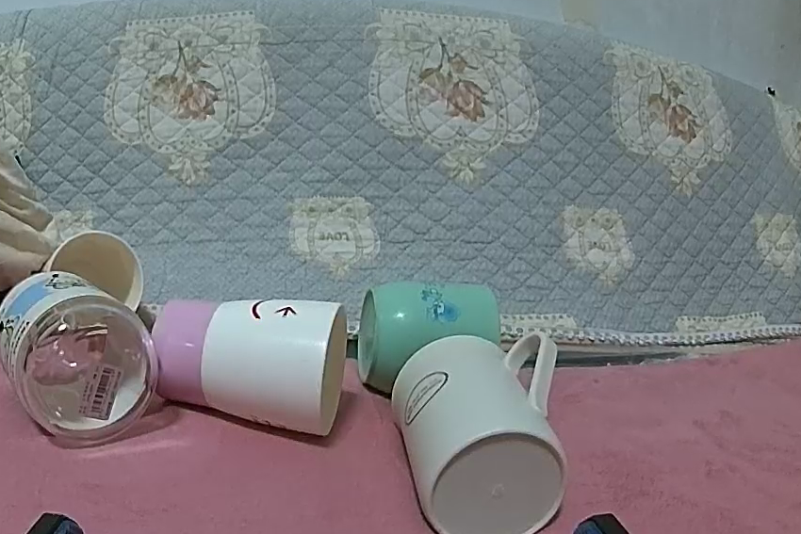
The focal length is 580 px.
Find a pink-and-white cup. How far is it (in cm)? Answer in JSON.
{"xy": [256, 365], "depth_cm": 31.0}
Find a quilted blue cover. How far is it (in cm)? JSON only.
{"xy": [426, 139], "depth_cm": 57.8}
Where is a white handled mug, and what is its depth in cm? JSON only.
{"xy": [482, 445], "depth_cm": 25.4}
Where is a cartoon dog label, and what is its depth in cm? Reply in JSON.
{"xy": [36, 300], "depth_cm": 28.2}
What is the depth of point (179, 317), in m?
0.329
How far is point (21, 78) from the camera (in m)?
0.559
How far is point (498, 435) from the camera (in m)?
0.253
